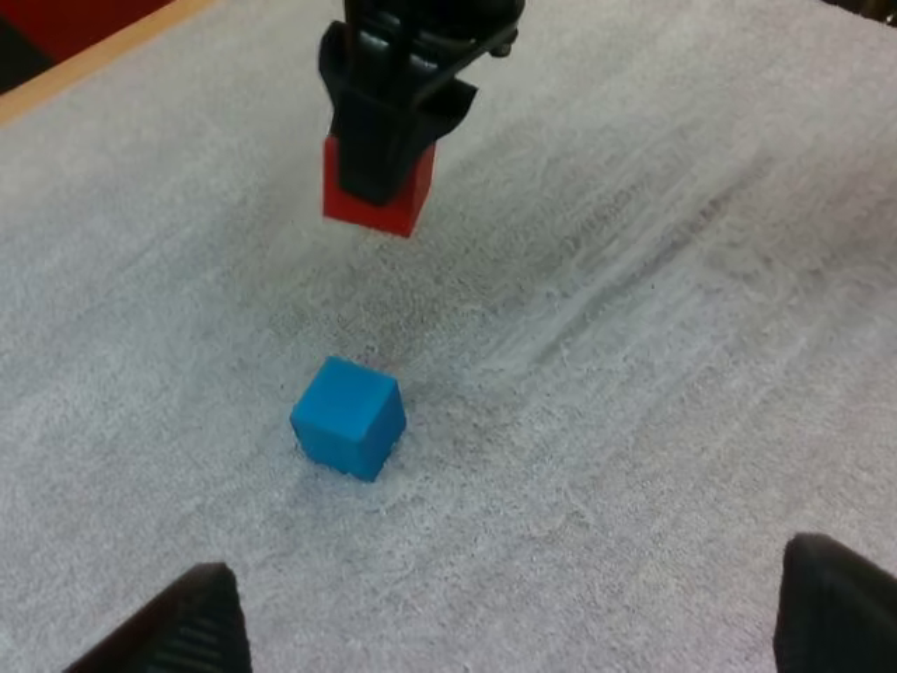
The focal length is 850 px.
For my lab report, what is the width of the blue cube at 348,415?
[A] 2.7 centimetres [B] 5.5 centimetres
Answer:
B
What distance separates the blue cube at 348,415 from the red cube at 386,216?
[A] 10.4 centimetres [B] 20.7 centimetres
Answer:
A
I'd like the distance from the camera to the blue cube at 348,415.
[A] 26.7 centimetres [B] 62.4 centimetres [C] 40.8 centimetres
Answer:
C
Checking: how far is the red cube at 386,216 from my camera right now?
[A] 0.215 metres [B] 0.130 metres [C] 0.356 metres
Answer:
C
